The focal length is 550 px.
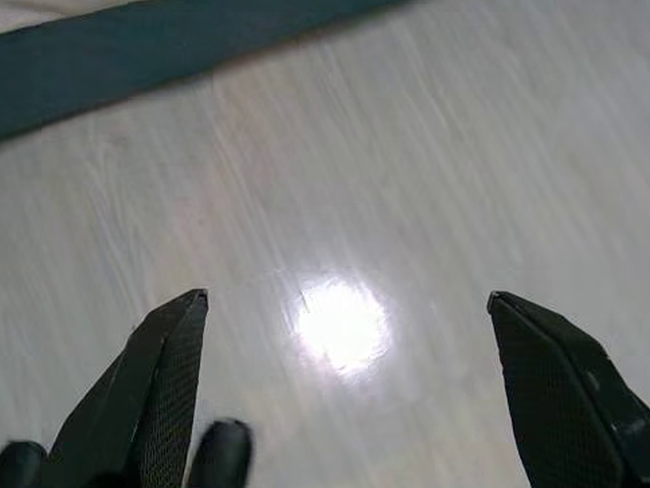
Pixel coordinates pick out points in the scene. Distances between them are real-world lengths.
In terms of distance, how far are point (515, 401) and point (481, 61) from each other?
87.9 centimetres

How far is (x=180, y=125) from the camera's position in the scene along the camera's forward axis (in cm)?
75.7

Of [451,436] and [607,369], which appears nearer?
[607,369]

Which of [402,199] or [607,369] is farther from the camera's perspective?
[402,199]

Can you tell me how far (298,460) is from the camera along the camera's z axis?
0.661 m

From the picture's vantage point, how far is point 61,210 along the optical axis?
2.305 feet

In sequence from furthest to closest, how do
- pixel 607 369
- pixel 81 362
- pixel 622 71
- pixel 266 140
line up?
pixel 622 71
pixel 266 140
pixel 81 362
pixel 607 369

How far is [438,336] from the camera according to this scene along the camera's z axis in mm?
741

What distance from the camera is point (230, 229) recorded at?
734mm

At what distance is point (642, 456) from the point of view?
6.9 centimetres

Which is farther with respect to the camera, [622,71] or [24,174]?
[622,71]

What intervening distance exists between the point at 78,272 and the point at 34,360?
0.394ft

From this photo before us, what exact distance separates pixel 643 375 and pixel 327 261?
48.4 centimetres

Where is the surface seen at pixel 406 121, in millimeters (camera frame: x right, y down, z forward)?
(122, -185, 829)

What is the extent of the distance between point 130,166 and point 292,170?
223 mm

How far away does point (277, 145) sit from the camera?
779mm

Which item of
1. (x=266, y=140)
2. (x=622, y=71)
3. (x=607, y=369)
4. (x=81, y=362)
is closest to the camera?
(x=607, y=369)

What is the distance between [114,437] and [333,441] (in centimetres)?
64.8

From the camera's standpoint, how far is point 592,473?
7.4 centimetres

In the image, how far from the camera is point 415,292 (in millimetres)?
753

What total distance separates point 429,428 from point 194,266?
0.370 metres

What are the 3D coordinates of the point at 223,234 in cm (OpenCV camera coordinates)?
(-13.8, -1.3, 73.1)

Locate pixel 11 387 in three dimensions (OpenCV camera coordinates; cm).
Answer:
(-37.9, 17.4, 63.6)
